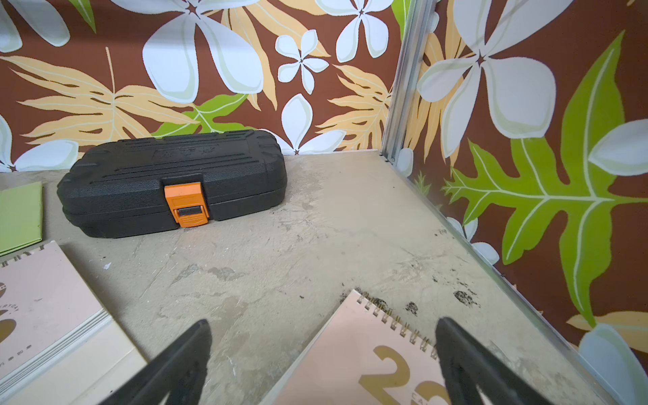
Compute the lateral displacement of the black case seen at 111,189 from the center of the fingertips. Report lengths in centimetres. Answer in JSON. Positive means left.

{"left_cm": 22.6}

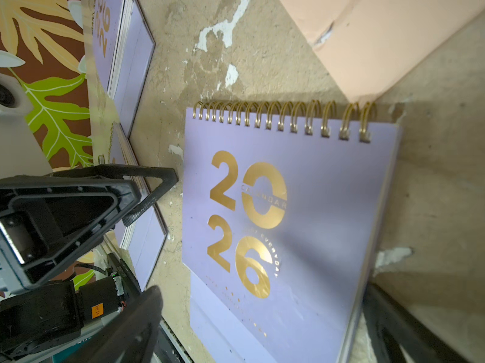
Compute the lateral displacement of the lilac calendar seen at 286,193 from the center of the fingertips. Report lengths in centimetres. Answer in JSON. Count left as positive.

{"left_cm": -1.3}

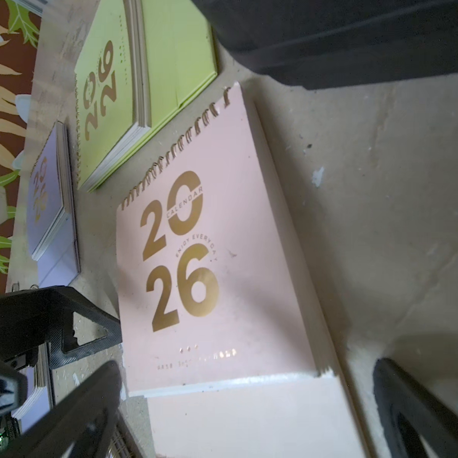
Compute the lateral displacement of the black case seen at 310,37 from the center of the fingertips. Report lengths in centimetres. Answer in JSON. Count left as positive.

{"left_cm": -1.9}

